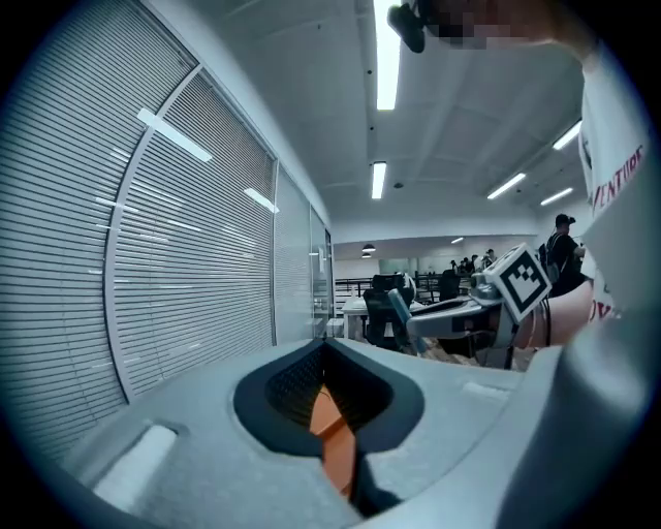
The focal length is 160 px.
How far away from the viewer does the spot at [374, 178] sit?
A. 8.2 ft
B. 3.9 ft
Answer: A. 8.2 ft
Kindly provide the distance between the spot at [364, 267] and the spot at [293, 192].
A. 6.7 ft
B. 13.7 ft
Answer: B. 13.7 ft
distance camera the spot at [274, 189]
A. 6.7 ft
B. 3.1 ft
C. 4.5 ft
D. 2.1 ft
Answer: C. 4.5 ft
